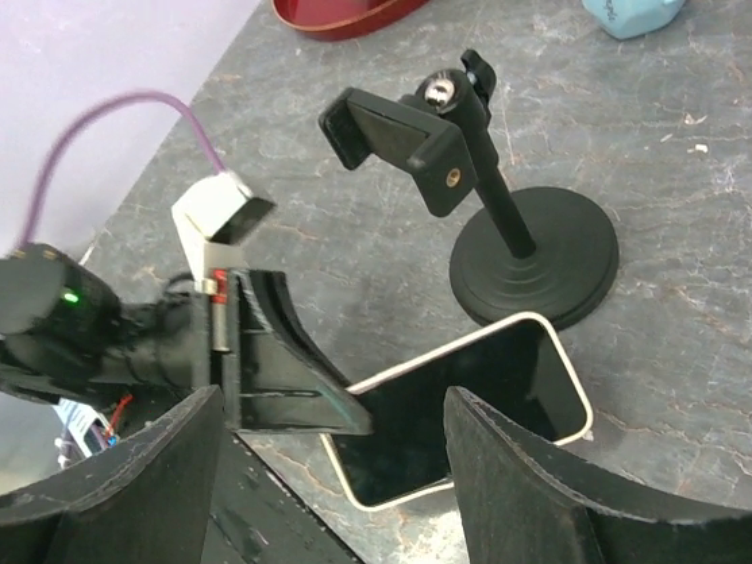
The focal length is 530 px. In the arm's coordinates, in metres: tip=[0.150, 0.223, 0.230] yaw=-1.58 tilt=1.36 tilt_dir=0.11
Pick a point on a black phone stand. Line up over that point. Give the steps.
Black phone stand: at (505, 230)
Going straight down, the gripper lands at: (522, 497)
Error right in the picture ≈ 0.028 m, after correcting for the viewing angle (in raw pixels, the point is left of the landing spot)
Error up in the picture ≈ 0.149 m
Picture right, in the arm's axes = (cos(yaw), sin(yaw)) = (cos(-1.58), sin(-1.58)) = (-0.009, -1.000)
Picture up, in the arm's axes = (-sin(yaw), cos(yaw)) = (1.000, -0.009)
Move = error right × picture right + error up × picture up = 0.028 × (-0.009, -1.000) + 0.149 × (1.000, -0.009) = (0.149, -0.029) m
Target = tip + move = (0.150, 0.223) + (0.149, -0.029) = (0.299, 0.194) m
Distance to move = √(0.149² + (-0.029)²) = 0.152 m
Already lined up (within 0.02 m)? 0.152 ≥ 0.02, so no
